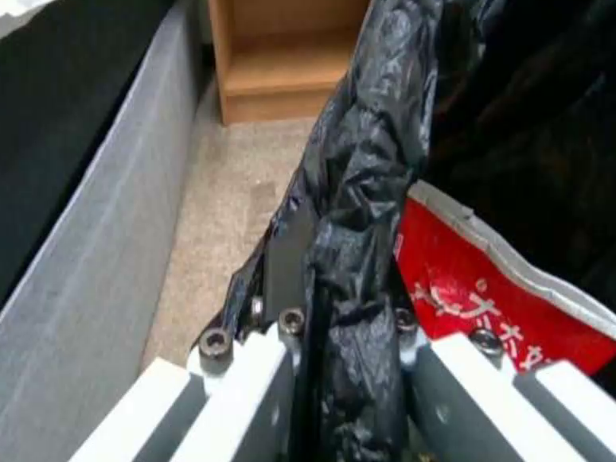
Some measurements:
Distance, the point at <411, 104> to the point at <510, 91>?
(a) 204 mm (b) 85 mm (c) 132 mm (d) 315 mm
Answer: (c)
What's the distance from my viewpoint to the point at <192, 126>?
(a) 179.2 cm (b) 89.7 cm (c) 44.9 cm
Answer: (b)
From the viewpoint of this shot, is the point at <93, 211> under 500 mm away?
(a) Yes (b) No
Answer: (a)
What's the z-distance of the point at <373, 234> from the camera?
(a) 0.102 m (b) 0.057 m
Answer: (a)
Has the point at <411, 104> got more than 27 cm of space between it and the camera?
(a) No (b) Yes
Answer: (a)
